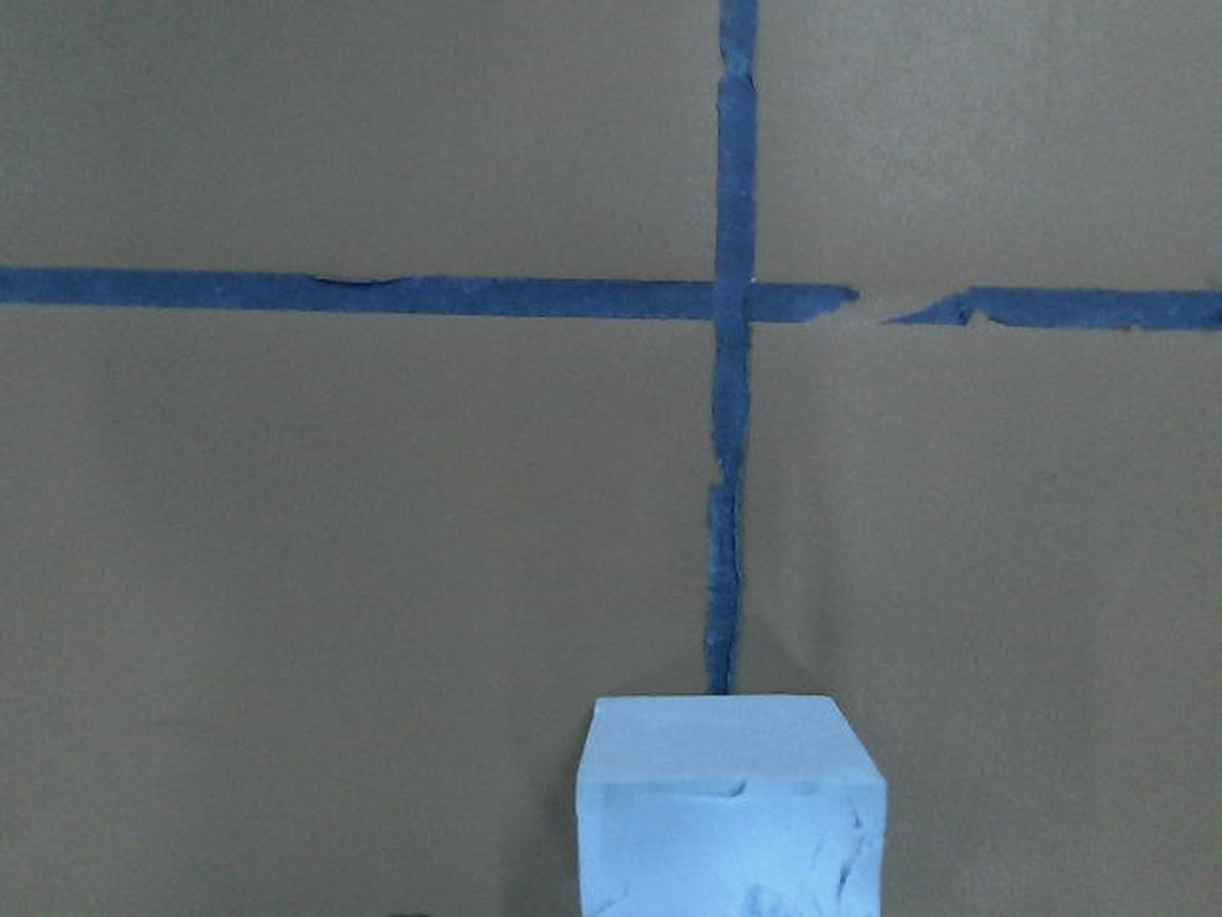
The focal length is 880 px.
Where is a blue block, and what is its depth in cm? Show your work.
Location: (728, 807)
Endpoints: (577, 806), (884, 806)
Span in pixels = 884 − 577 = 307 px
True span ≈ 5.7 cm
Distance from the camera = focal length × true span ÷ span in pixels = 880 × 5.7 ÷ 307 = 16.3 cm
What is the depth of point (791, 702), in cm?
21.6
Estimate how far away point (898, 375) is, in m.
0.226
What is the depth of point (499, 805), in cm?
22.9
